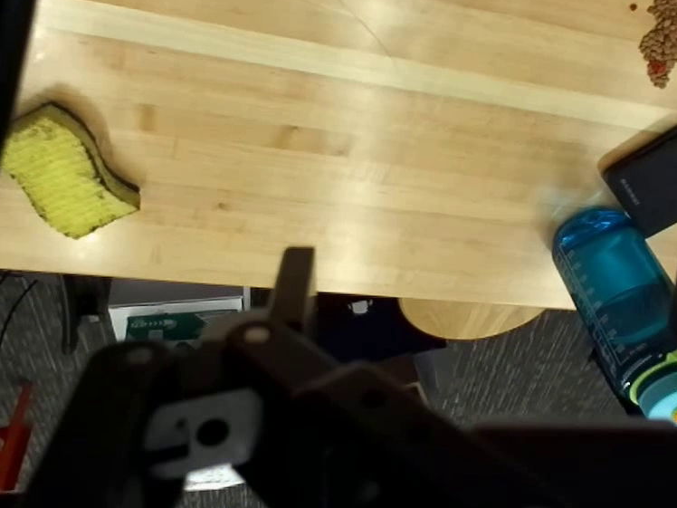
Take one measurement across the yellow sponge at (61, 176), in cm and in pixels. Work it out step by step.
True size ≈ 7.1 cm
Edge pixels: (31, 203), (97, 147)
Size in pixels = sqrt((97 - 31)^2 + (203 - 147)^2) = 87 px
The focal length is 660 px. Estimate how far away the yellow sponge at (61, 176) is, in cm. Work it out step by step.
Distance from the camera = focal length * true size / size in pixels = 660 * 7.1 / 87 = 53.9 cm
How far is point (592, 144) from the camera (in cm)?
62.1
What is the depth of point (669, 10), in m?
0.53
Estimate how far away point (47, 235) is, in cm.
58.6
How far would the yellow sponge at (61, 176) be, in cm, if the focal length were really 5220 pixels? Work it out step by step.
Distance from the camera = focal length * true size / size in pixels = 5220 * 7.1 / 87 = 426.0 cm
